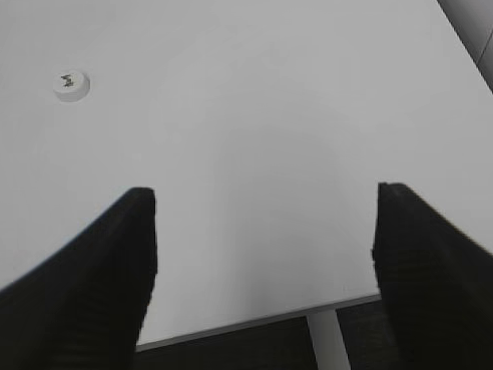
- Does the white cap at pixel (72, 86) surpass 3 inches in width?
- no
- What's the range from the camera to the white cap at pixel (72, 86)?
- about 17.0 inches
